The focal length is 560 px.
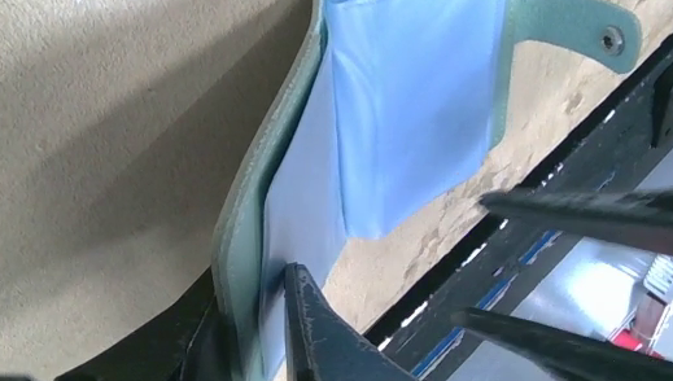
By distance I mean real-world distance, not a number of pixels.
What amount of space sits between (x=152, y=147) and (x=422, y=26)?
0.08 meters

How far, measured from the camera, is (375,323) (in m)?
0.28

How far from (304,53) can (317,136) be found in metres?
0.03

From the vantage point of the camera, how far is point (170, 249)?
0.16m

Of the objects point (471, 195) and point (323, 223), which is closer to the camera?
point (323, 223)

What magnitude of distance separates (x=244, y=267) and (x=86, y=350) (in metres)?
0.07

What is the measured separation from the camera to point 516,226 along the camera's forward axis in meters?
0.32

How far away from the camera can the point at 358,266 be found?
23.6 centimetres

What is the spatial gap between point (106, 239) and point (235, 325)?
4.5cm

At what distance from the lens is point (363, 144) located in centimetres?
17.2

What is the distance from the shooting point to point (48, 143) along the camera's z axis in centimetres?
11.5

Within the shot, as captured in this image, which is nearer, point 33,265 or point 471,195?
point 33,265

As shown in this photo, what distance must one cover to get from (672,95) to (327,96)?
0.931ft

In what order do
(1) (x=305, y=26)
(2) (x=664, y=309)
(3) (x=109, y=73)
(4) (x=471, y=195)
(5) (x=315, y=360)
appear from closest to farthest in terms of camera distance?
(5) (x=315, y=360)
(3) (x=109, y=73)
(1) (x=305, y=26)
(4) (x=471, y=195)
(2) (x=664, y=309)

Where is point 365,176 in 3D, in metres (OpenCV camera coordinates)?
(0.009, -0.004, 0.180)

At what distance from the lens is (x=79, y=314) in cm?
14.7

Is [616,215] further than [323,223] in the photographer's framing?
No

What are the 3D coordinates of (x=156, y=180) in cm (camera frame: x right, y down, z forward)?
(-4.6, -0.3, 14.0)

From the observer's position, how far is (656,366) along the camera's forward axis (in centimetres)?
13.6

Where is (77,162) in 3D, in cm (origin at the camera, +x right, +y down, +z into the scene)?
(-5.9, -0.6, 12.2)

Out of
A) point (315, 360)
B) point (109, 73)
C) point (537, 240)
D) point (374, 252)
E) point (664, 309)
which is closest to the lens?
point (315, 360)

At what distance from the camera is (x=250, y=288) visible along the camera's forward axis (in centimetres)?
12.8

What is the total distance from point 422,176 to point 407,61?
4.8cm
